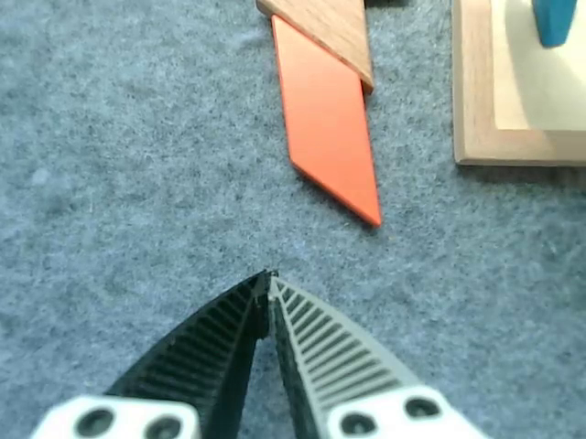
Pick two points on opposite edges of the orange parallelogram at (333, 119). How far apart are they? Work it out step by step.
Actual size: about 2.5 cm
Opposite edges: (286, 126), (366, 115)
Size in pixels = sqrt((366 - 286)^2 + (126 - 115)^2) = 81 px
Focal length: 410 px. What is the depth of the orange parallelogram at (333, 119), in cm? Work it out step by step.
Distance = focal length * actual size / size in pixels = 410 * 2.5 / 81 = 12.7 cm
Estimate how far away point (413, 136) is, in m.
0.14
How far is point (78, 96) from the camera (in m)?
0.14
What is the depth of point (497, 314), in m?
0.13
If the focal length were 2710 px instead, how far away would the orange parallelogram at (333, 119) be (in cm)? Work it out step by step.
Distance = focal length * actual size / size in pixels = 2710 * 2.5 / 81 = 83.6 cm
